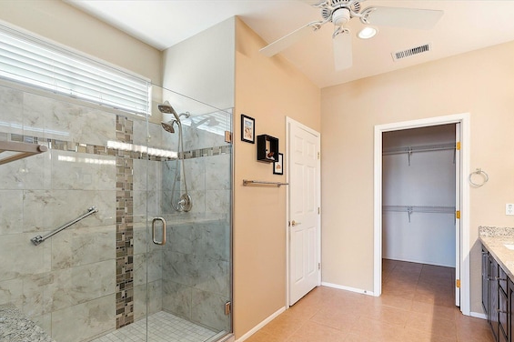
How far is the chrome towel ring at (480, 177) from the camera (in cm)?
287.1
